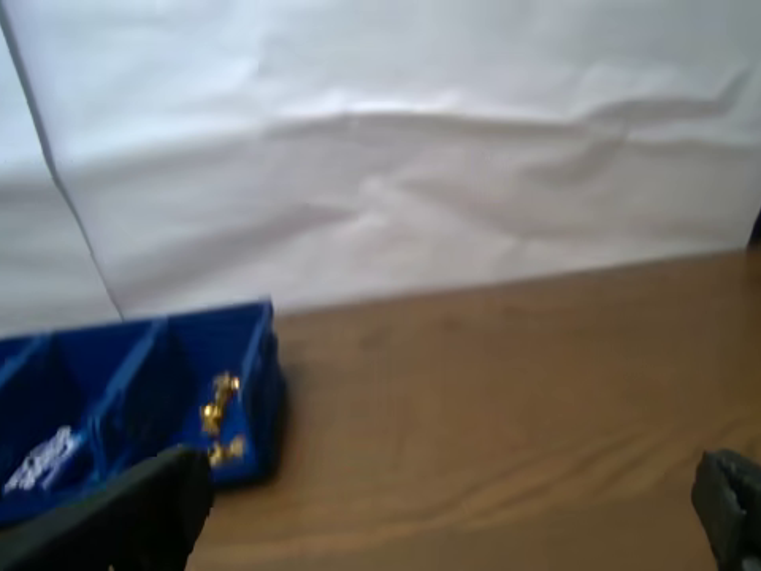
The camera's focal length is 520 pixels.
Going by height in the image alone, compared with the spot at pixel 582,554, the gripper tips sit higher.
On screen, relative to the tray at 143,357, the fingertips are lower.
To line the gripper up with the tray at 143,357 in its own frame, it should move 10.1 in to the left and 6.6 in down.
